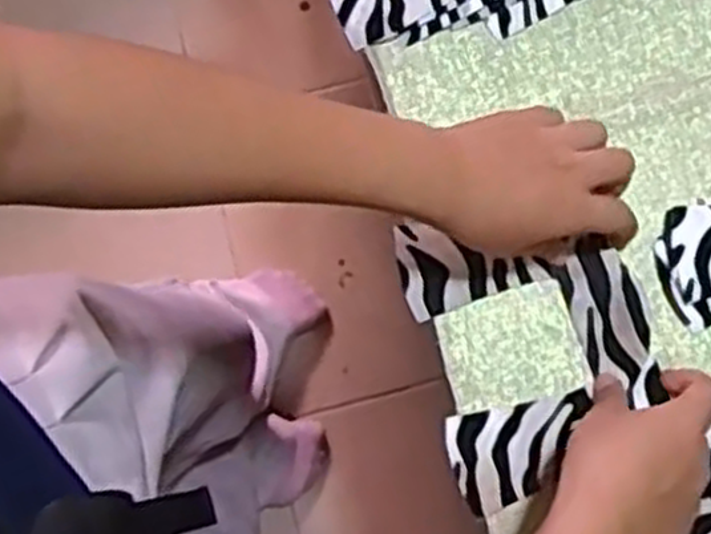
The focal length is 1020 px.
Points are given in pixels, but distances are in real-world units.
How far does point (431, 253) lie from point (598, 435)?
138 millimetres

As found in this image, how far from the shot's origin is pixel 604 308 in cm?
55.5

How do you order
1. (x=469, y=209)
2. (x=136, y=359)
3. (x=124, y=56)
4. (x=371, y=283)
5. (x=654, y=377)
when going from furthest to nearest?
(x=371, y=283)
(x=136, y=359)
(x=654, y=377)
(x=469, y=209)
(x=124, y=56)

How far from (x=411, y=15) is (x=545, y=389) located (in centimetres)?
22.3

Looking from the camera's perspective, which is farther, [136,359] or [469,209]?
[136,359]

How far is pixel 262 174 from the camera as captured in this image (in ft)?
1.390

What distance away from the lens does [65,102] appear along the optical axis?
14.31 inches

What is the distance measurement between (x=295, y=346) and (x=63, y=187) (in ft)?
3.102

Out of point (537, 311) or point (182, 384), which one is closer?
point (537, 311)

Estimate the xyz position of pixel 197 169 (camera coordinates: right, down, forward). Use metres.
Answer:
(-0.062, -0.039, 0.406)

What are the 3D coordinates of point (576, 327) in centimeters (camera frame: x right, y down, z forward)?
(12.1, 3.3, 55.8)

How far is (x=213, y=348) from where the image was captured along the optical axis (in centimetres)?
81.0

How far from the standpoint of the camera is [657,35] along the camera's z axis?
0.575m

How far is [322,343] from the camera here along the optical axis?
4.336 feet

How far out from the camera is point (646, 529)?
1.508 feet

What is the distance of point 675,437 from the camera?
48.4 centimetres

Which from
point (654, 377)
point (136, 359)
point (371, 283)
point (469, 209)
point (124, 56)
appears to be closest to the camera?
point (124, 56)

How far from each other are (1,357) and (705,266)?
0.380m

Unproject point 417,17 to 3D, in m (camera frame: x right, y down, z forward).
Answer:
(0.036, -0.143, 0.576)

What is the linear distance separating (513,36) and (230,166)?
237mm

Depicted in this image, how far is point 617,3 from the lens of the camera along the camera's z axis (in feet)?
1.887

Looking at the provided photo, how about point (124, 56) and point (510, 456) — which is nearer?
point (124, 56)

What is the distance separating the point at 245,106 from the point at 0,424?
20.1cm
